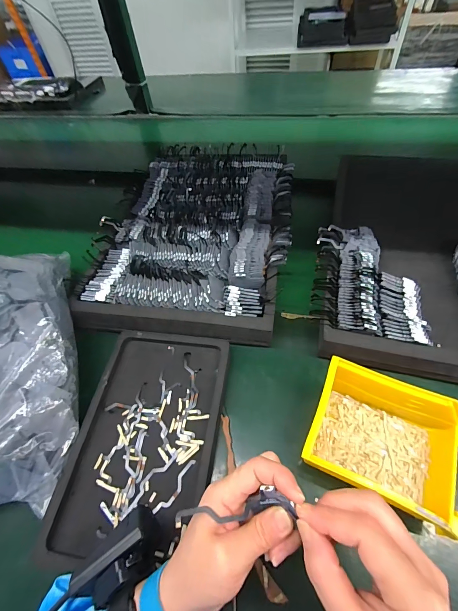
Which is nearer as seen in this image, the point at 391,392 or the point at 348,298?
the point at 391,392

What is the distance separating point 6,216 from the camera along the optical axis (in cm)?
64.0

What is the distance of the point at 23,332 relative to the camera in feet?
1.177

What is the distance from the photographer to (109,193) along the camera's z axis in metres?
0.940

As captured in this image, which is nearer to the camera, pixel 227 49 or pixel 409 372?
pixel 409 372

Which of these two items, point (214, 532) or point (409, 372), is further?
point (409, 372)

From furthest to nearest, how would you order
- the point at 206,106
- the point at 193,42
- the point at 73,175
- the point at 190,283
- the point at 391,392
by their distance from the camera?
the point at 193,42 > the point at 206,106 > the point at 73,175 > the point at 190,283 > the point at 391,392

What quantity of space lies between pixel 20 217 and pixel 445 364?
0.852m

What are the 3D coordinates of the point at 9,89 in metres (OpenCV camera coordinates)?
(-0.849, -0.833, 1.136)

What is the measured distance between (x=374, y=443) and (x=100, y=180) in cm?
95.9

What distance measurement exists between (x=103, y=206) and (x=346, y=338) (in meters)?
0.889

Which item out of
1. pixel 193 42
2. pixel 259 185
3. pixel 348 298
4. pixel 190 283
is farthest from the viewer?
pixel 193 42

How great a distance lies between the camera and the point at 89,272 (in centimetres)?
46.7

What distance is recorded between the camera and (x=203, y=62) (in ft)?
6.642

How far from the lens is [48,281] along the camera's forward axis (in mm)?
406

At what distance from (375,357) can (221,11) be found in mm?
2367

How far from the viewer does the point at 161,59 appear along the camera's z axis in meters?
1.985

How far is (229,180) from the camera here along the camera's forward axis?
563mm

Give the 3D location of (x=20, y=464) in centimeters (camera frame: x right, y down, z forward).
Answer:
(-22.5, 17.2, 31.8)

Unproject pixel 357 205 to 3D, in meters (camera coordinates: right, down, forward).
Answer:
(0.230, -0.181, 0.529)

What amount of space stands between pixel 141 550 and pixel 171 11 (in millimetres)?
2536

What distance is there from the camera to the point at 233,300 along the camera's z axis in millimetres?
394

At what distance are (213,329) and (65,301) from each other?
0.215 metres
